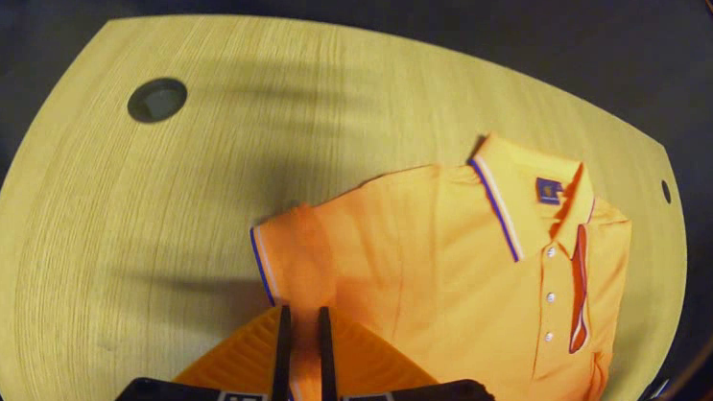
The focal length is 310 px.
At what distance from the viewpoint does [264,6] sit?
0.915ft

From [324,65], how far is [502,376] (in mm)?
373

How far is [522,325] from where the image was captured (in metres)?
0.224

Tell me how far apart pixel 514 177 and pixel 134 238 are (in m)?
0.332

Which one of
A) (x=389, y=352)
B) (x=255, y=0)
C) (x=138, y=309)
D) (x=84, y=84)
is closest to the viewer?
(x=389, y=352)

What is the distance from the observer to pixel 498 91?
0.335m

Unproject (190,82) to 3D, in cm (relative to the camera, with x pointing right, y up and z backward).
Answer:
(-15.4, 12.8, -24.0)

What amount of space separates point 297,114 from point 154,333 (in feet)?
0.753

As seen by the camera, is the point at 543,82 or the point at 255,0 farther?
the point at 543,82

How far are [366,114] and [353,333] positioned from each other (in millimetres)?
212

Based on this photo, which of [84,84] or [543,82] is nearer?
[84,84]

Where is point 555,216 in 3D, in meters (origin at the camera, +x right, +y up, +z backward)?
(0.212, -0.022, -0.276)

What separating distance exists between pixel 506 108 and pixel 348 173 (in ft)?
0.751

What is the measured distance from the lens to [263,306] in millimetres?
188

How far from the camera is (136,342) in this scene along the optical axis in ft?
0.496

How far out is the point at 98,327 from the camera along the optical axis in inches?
5.68

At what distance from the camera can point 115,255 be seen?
170 millimetres

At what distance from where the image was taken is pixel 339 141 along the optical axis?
252mm

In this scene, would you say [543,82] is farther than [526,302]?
Yes

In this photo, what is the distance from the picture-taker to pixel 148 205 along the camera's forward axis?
19.1cm

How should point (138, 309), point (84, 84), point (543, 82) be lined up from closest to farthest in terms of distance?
point (138, 309), point (84, 84), point (543, 82)

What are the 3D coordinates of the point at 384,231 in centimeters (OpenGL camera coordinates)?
(2.1, -2.6, -22.7)

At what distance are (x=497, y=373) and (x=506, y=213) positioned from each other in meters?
0.160
